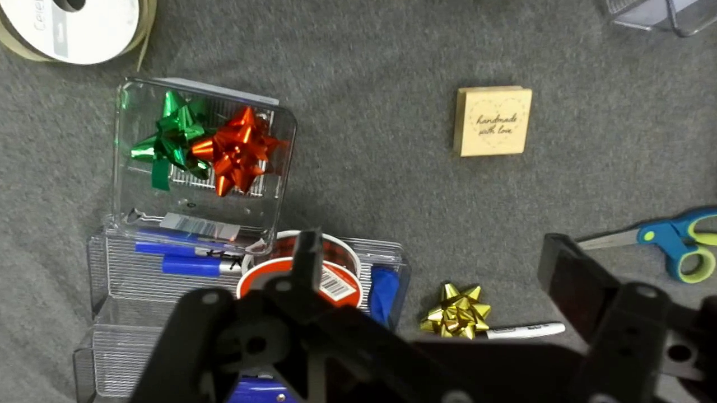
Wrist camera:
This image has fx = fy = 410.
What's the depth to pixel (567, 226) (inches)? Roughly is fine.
Around 15 in
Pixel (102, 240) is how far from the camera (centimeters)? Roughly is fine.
Around 34 cm
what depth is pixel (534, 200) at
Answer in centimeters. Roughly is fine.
Around 37 cm
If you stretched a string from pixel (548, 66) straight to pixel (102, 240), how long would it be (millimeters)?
Around 389 mm
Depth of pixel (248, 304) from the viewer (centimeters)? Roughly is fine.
Around 11 cm
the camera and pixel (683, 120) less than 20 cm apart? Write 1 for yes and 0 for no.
0
